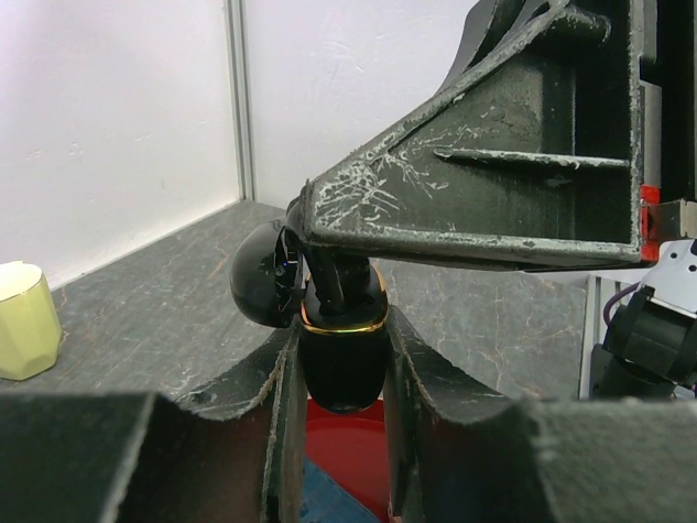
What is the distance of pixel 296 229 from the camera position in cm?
11.1

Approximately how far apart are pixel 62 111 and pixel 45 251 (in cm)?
20.6

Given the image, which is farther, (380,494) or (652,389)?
(652,389)

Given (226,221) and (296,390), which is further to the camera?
(226,221)

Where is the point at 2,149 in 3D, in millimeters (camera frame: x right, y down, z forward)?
(-451, -147, 562)

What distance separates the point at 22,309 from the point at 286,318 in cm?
45.8

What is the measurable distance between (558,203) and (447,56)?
66.3 centimetres

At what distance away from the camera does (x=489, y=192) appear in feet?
0.356

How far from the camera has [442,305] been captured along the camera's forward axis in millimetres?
640

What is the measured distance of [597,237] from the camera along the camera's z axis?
11.1 centimetres

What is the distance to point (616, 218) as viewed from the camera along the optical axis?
0.107m

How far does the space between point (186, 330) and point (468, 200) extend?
531mm

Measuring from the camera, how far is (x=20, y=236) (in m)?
0.607

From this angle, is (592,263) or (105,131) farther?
(105,131)

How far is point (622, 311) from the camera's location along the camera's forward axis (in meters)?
0.419

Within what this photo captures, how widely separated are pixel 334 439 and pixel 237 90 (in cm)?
73.4

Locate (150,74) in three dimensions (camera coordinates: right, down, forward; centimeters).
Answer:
(-33.2, -31.3, 71.9)

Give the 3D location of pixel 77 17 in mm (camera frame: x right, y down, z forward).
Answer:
(-378, -341, 599)

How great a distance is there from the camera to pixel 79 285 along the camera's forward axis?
2.119 ft

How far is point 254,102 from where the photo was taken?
0.901 metres

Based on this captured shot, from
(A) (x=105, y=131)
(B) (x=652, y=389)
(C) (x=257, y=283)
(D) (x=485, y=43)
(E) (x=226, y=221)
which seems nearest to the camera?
(C) (x=257, y=283)

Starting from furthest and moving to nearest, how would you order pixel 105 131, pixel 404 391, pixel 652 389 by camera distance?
pixel 105 131 > pixel 652 389 > pixel 404 391

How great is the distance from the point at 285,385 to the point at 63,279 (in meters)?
0.721
